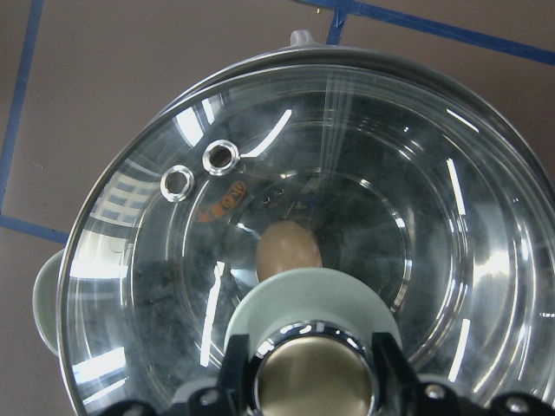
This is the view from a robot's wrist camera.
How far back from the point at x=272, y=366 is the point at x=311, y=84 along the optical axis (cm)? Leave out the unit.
6.0
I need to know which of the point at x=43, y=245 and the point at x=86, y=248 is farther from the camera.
point at x=43, y=245
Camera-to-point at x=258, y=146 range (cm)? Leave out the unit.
21.7
